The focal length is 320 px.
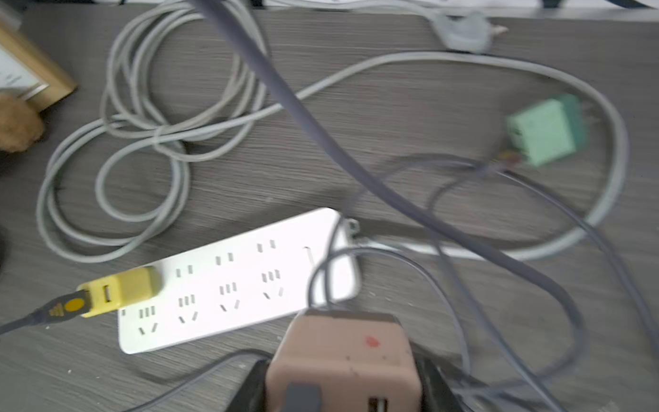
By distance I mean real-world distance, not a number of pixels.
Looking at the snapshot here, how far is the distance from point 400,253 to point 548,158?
5.58 inches

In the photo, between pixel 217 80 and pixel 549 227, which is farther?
pixel 217 80

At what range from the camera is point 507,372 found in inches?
9.76

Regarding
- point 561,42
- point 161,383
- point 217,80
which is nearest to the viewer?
point 561,42

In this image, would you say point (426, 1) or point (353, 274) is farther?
point (426, 1)

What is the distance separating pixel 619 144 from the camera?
0.253 m

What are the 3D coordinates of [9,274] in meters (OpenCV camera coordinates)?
(-0.370, 0.073, 0.394)

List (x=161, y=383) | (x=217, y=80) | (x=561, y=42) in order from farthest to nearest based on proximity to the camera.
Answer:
1. (x=217, y=80)
2. (x=161, y=383)
3. (x=561, y=42)

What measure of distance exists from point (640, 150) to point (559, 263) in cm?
11.4

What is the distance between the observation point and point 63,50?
0.449 m

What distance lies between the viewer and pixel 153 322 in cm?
30.3

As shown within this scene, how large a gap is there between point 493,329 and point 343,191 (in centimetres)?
17.0

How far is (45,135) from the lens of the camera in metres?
0.422

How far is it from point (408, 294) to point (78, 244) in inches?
14.38

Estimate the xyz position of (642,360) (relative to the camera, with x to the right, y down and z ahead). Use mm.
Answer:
(230, 105, 227)

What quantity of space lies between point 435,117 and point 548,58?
11.7 centimetres

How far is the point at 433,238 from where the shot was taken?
28.0cm

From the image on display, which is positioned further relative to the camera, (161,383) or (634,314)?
(161,383)

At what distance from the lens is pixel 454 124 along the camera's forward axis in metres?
0.295

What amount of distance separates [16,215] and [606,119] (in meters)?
0.643

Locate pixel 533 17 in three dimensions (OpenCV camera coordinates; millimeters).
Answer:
(204, -176, 301)

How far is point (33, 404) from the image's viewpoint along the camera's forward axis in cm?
35.4

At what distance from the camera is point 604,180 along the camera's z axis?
0.254m
